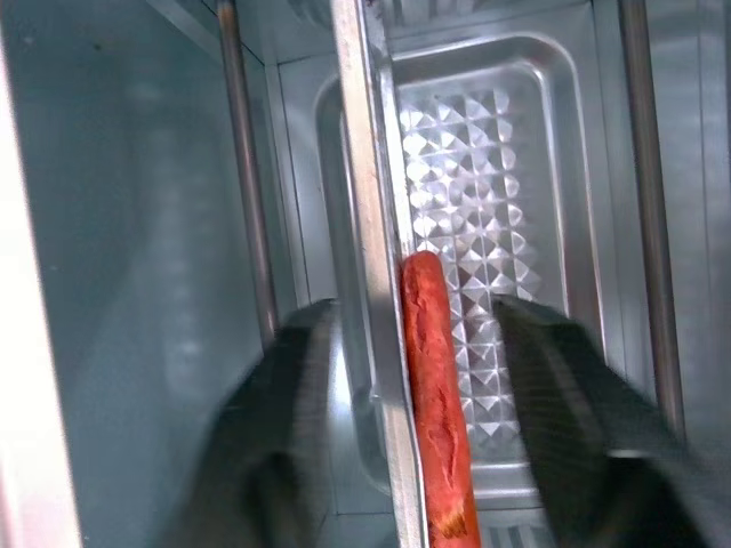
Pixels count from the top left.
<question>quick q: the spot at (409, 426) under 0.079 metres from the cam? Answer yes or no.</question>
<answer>No</answer>
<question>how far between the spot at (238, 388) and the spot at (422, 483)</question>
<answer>From the spot at (238, 388) to the spot at (422, 483) it is 0.066 metres.</answer>
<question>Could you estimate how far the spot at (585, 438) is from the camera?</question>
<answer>In camera coordinates, the spot at (585, 438) has a depth of 0.061 metres.</answer>
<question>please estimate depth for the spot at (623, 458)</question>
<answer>Along the camera's viewing axis, the spot at (623, 458) is 0.057 metres out.</answer>
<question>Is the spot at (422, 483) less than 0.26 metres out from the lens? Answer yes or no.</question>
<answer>Yes</answer>
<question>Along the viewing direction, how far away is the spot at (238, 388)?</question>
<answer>Measured from the camera, the spot at (238, 388) is 0.068 metres away.</answer>
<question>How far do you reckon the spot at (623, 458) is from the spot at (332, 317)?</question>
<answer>Going straight from the spot at (623, 458) to the spot at (332, 317) covers 0.053 metres.</answer>
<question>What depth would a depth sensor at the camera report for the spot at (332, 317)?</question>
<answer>The spot at (332, 317) is at a depth of 0.089 metres.</answer>
